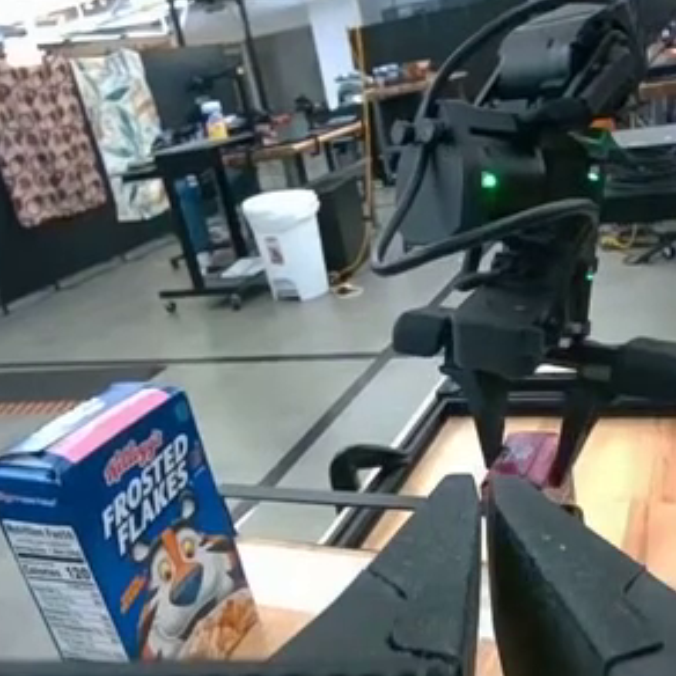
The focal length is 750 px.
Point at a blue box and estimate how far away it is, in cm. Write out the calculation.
Pixel: (100, 491)
Edges: (23, 574), (223, 500)
Span in the image = √((223 − 23)² + (574 − 500)²) = 213 px
True span ≈ 8.1 cm
Depth = focal length × true span / span in the image = 750 × 8.1 / 213 = 28.5 cm
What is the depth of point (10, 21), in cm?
517.7
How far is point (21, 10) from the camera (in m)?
5.20
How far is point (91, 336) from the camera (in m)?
4.48
